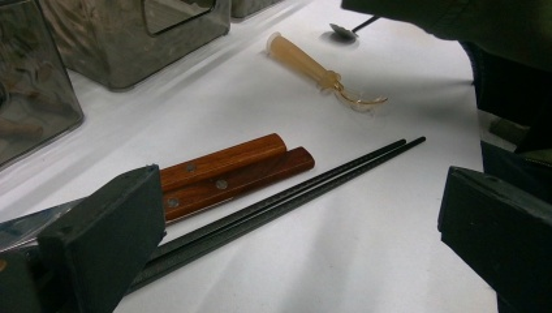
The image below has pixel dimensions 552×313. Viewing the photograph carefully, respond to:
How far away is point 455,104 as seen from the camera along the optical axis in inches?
10.84

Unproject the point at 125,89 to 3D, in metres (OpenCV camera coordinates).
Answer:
(-0.111, -0.050, 0.208)

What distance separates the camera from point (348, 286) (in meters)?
0.14

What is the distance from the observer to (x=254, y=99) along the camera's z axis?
0.23 meters

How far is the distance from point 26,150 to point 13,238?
5.7cm

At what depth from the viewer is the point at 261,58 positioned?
0.898ft

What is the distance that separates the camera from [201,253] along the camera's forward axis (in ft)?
0.45

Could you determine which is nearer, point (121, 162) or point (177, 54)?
point (121, 162)

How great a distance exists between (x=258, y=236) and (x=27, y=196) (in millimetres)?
118

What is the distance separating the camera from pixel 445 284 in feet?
0.48

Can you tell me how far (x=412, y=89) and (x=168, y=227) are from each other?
0.26m

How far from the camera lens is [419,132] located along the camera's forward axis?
0.23 meters

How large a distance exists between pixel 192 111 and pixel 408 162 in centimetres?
16.2

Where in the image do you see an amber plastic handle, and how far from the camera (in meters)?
(306,61), 0.260 meters

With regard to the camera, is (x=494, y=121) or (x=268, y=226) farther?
(x=494, y=121)

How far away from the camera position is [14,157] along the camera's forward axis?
0.15 meters

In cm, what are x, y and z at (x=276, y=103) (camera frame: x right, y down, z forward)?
(0.1, -4.3, 22.8)

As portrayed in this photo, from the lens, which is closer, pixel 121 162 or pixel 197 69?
pixel 121 162
